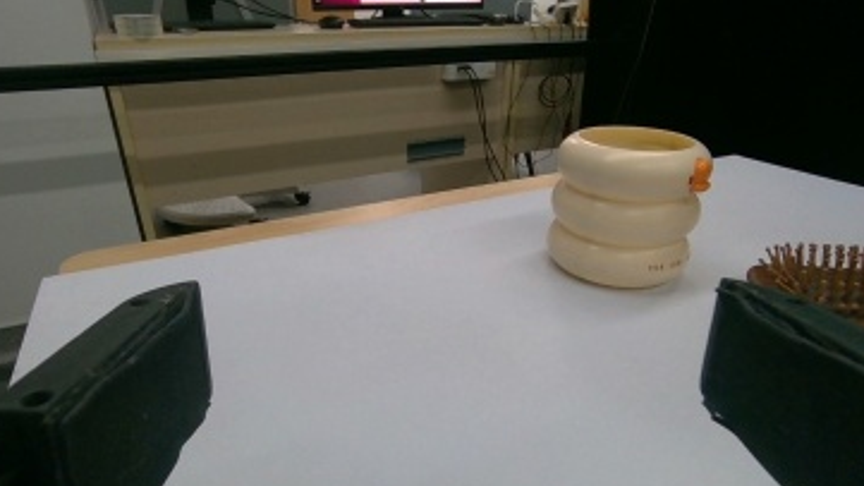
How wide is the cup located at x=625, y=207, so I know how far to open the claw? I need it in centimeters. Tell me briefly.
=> A grasp on the cup located at x=625, y=207 requires a jaw opening of about 9.7 centimeters.
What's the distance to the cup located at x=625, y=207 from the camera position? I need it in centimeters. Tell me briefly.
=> The camera is separated from the cup located at x=625, y=207 by 34.5 centimeters.
